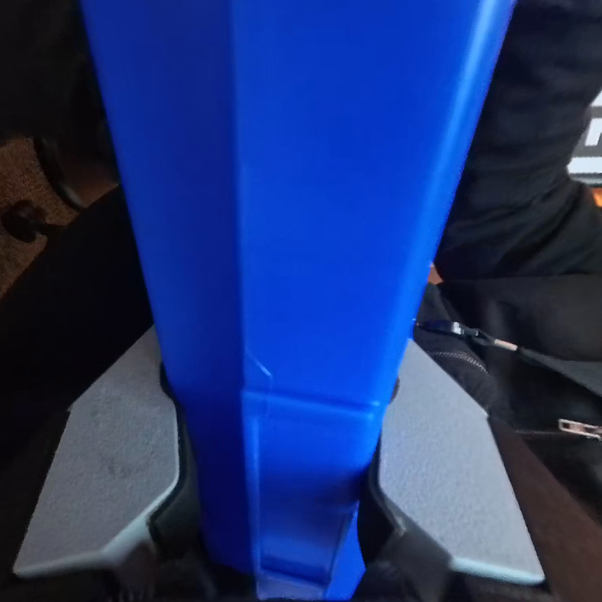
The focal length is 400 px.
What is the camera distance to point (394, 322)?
63mm

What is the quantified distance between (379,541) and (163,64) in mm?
82

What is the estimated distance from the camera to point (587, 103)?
0.319 m

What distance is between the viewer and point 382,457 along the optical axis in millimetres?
76

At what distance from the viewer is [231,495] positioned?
94 millimetres

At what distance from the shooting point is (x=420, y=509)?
0.216 ft

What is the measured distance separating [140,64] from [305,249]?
32mm

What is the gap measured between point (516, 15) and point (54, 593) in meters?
0.350

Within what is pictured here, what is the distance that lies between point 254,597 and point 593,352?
316 mm

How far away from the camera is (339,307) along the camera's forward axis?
63mm

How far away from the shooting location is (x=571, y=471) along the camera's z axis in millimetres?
260

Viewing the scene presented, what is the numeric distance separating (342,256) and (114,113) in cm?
3.8

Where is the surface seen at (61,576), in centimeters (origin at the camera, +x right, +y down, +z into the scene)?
(-3.6, 4.2, 5.2)

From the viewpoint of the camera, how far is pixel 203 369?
77 millimetres

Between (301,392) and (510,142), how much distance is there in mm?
331

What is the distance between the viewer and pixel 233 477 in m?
0.090

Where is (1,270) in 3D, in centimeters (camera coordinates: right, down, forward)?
(-53.0, -4.9, 68.6)

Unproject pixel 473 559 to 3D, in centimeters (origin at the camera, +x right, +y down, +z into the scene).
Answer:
(2.7, 4.1, 5.8)
